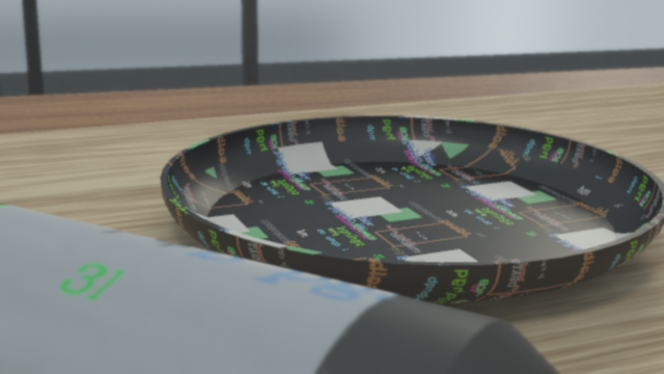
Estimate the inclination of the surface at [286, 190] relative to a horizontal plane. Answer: 0°
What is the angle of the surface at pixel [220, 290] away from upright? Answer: 85°
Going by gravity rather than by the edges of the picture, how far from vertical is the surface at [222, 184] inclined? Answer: 57°
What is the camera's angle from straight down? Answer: 73°
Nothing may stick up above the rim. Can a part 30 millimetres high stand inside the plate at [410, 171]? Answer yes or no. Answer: no
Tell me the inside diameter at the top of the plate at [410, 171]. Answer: 183 millimetres
